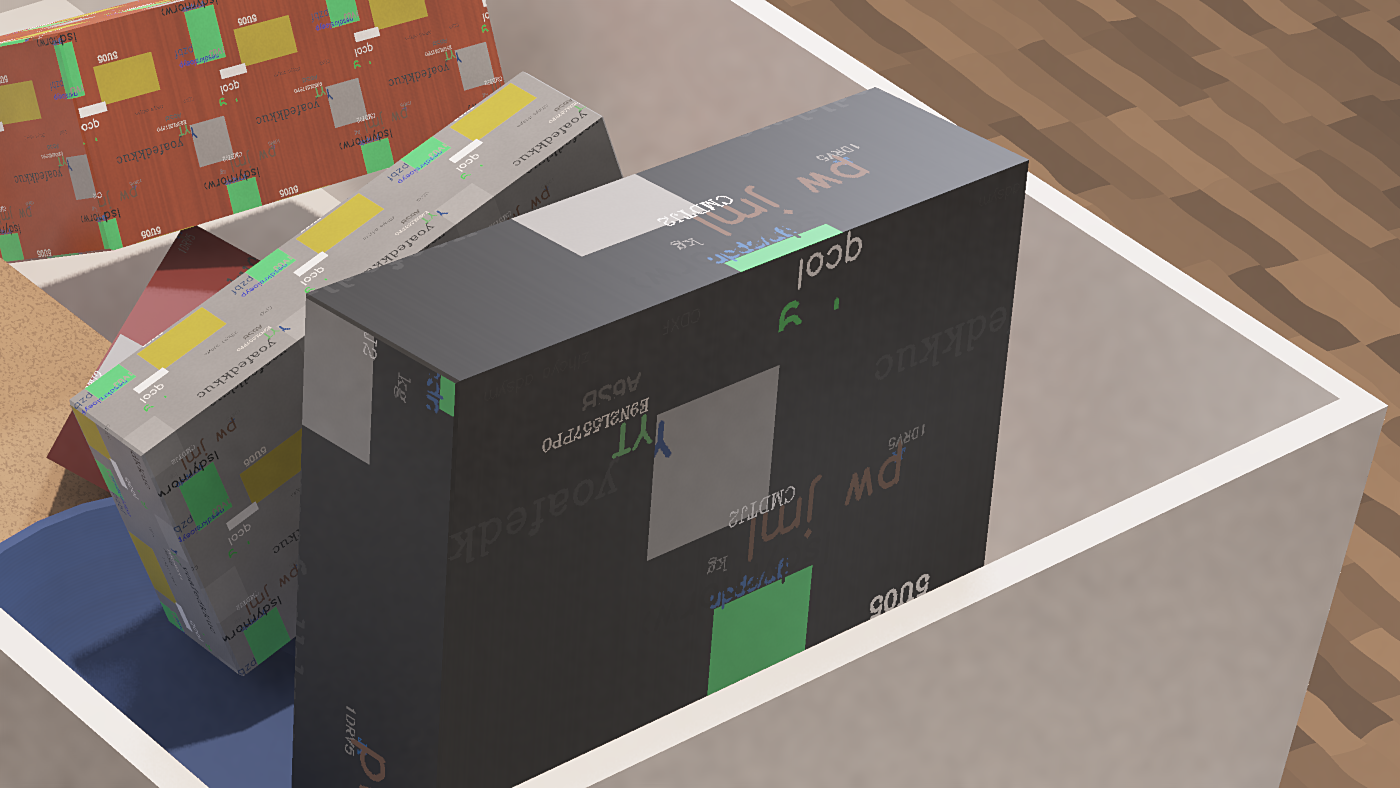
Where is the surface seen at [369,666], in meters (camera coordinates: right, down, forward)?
(-0.086, 0.071, 1.212)

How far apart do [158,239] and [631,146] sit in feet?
0.617

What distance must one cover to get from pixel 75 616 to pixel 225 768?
0.065 m

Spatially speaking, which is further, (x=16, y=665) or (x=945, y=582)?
(x=945, y=582)

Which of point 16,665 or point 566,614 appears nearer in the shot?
point 16,665

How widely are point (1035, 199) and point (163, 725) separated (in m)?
0.306

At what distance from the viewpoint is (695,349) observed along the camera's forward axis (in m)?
1.210

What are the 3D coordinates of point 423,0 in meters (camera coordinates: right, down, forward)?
(-0.088, -0.125, 1.489)

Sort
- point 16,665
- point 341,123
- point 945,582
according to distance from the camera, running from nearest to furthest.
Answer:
point 16,665, point 945,582, point 341,123

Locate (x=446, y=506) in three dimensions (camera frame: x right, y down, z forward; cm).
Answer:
(-6.3, 2.8, 116.7)

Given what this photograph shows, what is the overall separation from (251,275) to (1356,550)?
1635 mm

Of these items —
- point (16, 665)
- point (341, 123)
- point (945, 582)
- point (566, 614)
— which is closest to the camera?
point (16, 665)

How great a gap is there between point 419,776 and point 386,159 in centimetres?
31.8

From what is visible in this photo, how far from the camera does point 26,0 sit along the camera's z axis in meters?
1.728

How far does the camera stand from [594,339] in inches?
46.44

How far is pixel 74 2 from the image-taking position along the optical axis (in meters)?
1.733

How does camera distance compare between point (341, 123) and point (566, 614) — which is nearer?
point (566, 614)

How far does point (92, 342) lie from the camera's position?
4.623ft

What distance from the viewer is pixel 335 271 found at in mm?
1284

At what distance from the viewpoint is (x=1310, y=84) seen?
3.308 metres

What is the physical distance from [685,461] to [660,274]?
5.3 centimetres

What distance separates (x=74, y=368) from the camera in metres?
1.400

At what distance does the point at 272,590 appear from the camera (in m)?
1.297
